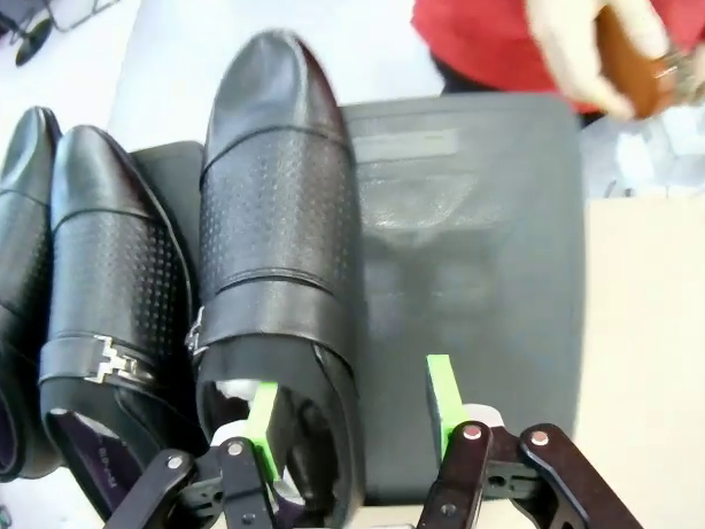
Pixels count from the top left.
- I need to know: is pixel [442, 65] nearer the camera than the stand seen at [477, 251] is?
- No
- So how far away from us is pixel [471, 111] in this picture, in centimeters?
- That's 21.7 cm.
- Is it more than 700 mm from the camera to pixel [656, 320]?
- No
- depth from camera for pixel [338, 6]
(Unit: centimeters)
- Its depth is about 146.7 cm.
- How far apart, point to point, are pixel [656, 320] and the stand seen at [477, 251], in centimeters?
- Straight line: 21.0 cm.
